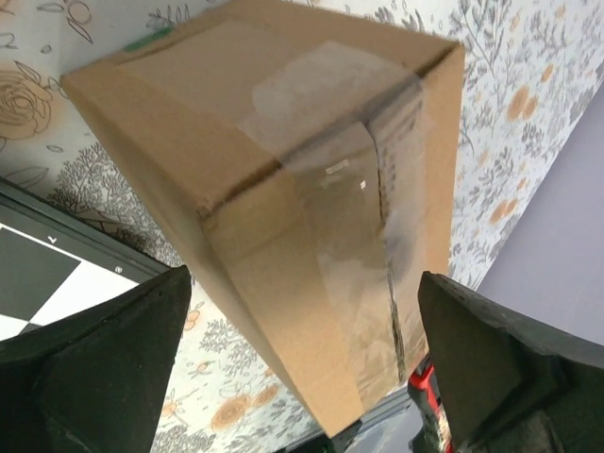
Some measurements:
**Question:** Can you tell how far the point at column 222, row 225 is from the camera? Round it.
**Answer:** 0.09m

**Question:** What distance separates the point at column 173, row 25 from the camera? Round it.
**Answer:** 0.18m

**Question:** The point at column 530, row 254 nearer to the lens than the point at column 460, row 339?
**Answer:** No

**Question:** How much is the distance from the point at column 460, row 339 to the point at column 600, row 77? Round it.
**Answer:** 0.65m

